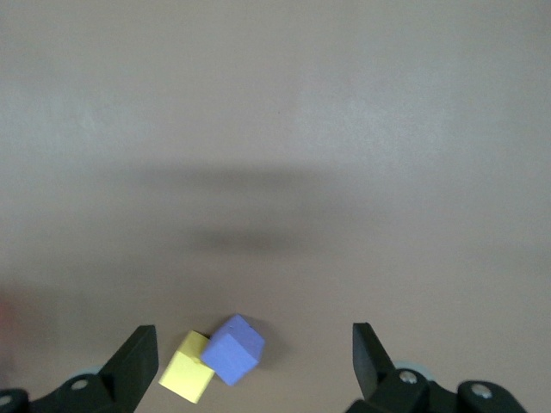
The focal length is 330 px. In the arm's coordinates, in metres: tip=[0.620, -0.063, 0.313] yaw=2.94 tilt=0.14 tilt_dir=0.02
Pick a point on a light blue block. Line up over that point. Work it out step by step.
Light blue block: pixel (232, 353)
Where the gripper would land: (298, 217)
Gap right in the picture ≈ -0.087 m
Gap up in the picture ≈ -0.181 m
Picture right, in the arm's axes = (cos(yaw), sin(yaw)) = (cos(2.94), sin(2.94)) = (-0.980, 0.200)
Picture up, in the arm's axes = (-sin(yaw), cos(yaw)) = (-0.200, -0.980)
Move = gap right × picture right + gap up × picture up = -0.087 × (-0.980, 0.200) + (-0.181) × (-0.200, -0.980) = (0.121, 0.160) m
Goal = tip + move = (0.620, -0.063) + (0.121, 0.160) = (0.741, 0.097) m
Length of the move = √(0.121² + 0.160²) = 0.201 m
Lined up before the move (within 0.02 m)? 0.201 ≥ 0.02, so no
